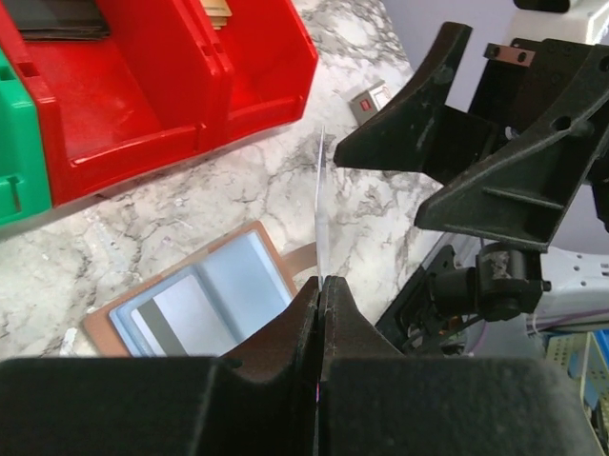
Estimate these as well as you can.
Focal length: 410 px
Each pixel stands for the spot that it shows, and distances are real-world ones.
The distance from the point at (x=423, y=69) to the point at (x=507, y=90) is 5.5 cm.
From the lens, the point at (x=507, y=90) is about 24.8 cm away.
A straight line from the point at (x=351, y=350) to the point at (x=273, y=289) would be 29.0 cm long.
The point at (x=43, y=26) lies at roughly 28.8 cm from the camera.
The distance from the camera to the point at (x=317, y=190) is 45.0 cm.
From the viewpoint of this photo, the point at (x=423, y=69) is 26.3 cm away.
